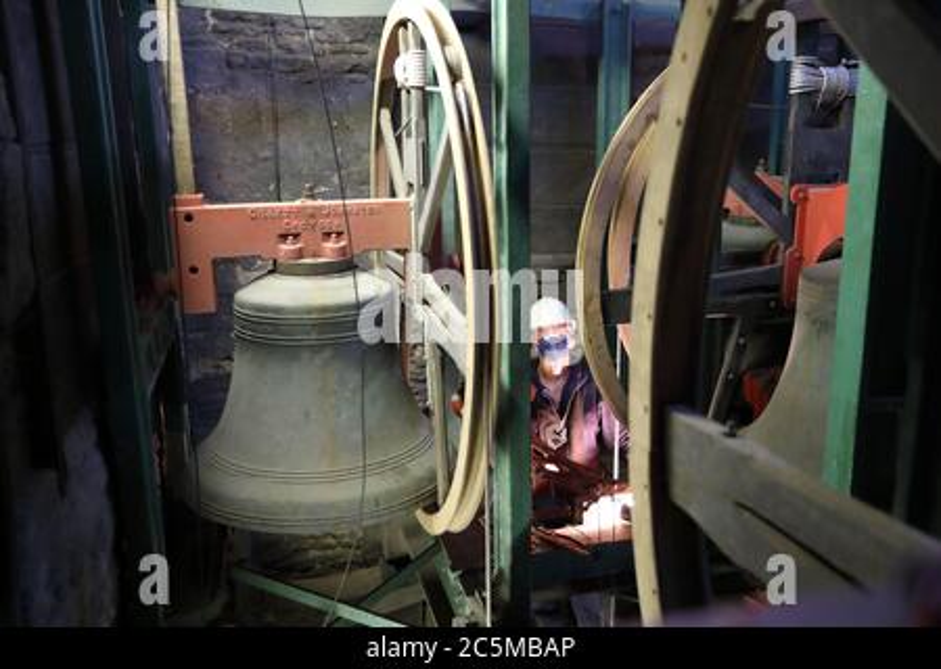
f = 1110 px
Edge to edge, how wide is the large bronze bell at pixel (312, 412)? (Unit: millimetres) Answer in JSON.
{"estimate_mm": 817}

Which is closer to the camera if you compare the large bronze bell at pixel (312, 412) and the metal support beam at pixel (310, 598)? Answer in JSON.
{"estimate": "large bronze bell"}

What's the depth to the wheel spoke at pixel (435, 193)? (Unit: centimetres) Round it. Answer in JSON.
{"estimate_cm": 367}

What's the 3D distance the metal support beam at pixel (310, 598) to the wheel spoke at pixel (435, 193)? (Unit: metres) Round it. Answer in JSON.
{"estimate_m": 1.49}

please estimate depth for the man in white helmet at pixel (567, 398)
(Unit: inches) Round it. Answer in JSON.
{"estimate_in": 194}

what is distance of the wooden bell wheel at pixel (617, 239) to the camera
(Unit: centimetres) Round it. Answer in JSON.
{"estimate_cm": 462}

